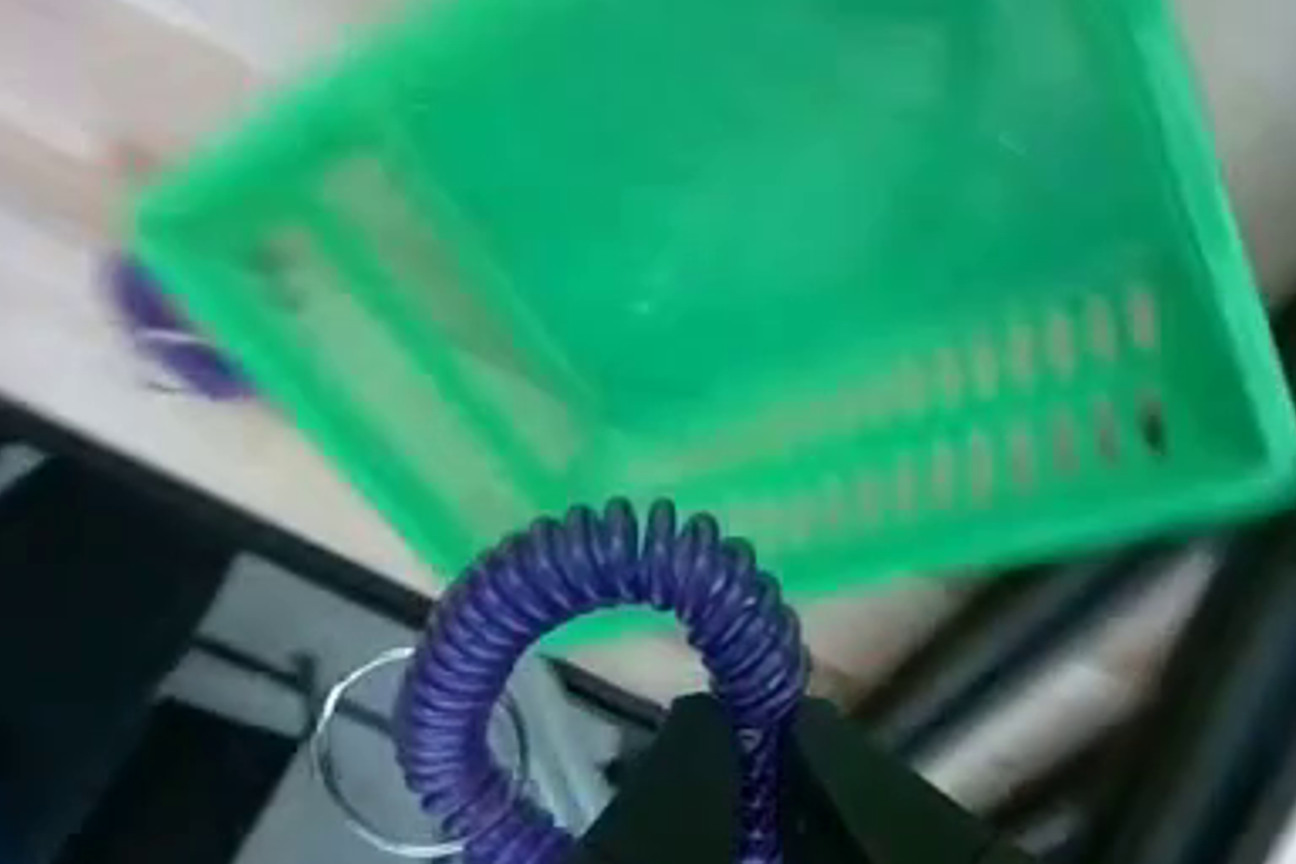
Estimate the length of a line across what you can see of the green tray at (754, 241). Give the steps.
True span ~ 16.1 cm
Opposite edges: (163, 280), (1250, 280)
Apparent span = 1250 - 163 = 1087 px
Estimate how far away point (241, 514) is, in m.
0.320
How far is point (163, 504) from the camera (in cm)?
32.3
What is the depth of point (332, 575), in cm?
32.9
